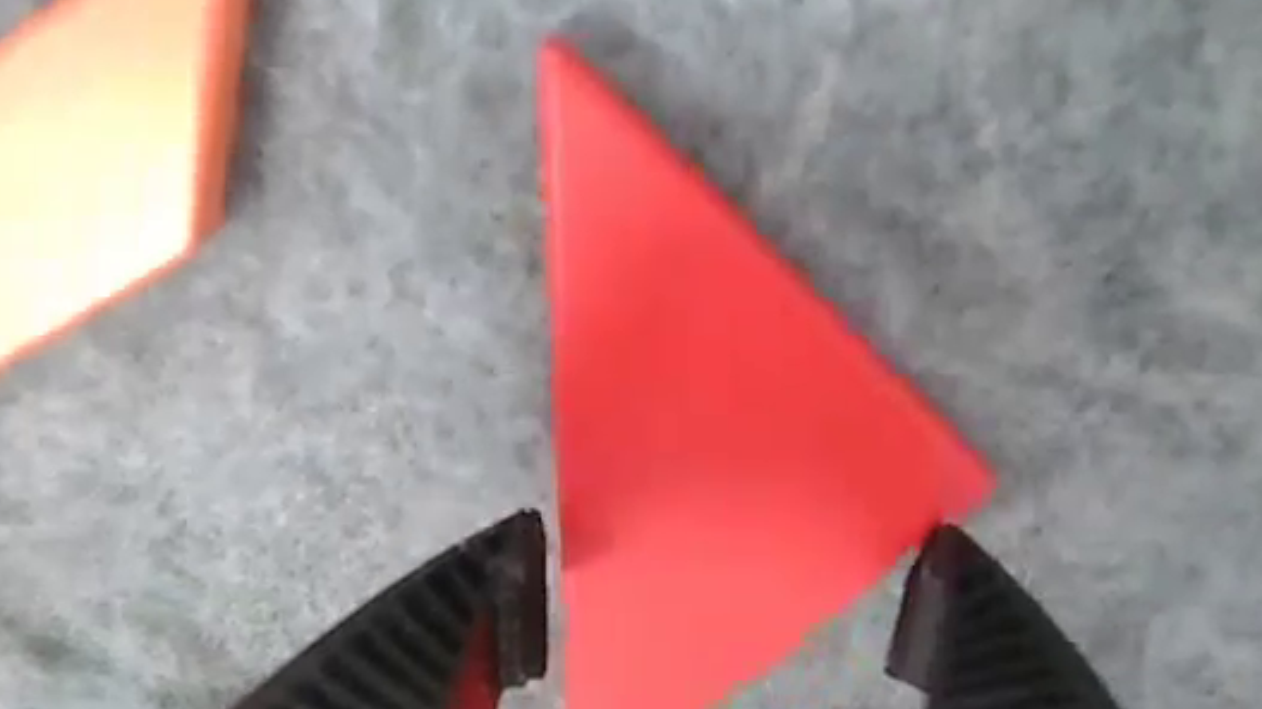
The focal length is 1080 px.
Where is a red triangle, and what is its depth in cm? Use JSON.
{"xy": [748, 468], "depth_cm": 11.9}
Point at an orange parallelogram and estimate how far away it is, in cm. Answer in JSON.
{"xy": [58, 171], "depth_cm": 10.9}
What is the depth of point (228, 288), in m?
0.123
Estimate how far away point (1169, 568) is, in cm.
13.4
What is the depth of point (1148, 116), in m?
0.112
